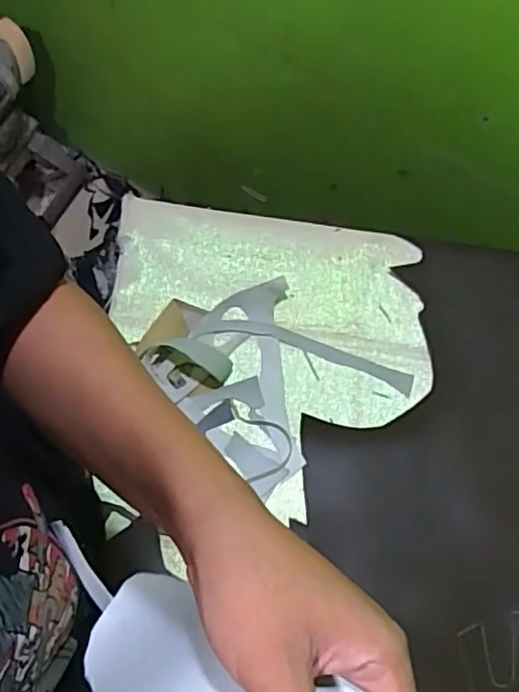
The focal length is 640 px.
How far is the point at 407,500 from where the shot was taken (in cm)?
83.7

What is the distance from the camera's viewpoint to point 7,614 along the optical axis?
1.134 ft

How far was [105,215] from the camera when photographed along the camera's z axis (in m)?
1.618

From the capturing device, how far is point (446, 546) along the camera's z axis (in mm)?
842

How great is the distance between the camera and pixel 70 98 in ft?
4.726

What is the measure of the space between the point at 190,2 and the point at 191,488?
1049 mm

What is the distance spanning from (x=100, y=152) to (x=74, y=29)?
326 mm

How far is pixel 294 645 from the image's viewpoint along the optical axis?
0.831ft

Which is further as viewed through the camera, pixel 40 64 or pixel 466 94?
pixel 40 64

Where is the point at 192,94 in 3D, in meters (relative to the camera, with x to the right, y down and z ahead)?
(-0.134, -0.478, 1.257)

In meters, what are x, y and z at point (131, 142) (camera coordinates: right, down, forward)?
(-0.295, -0.458, 1.460)

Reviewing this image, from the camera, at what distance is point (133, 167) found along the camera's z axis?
5.042 feet

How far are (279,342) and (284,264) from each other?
0.345ft

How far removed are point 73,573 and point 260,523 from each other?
0.669 feet

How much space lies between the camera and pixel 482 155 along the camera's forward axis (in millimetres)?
1018

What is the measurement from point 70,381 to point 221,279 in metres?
0.496

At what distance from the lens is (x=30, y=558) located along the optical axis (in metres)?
0.372

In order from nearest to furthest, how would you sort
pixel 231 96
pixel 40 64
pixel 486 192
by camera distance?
1. pixel 486 192
2. pixel 231 96
3. pixel 40 64

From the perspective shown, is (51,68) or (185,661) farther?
(51,68)

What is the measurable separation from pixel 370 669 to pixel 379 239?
659mm

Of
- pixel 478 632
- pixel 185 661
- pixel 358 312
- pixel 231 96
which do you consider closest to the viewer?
pixel 185 661

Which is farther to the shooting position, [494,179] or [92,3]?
[92,3]

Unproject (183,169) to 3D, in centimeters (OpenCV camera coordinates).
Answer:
(-17.2, -38.4, 142.2)
